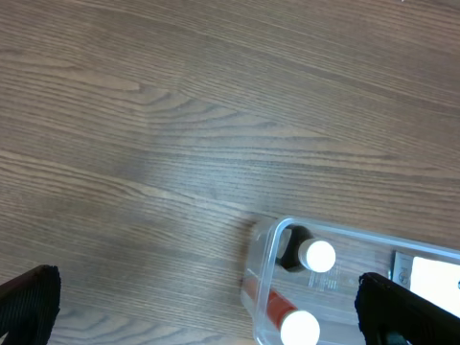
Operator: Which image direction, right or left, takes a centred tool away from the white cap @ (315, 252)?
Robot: left
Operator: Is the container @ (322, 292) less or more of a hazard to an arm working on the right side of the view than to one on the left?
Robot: more
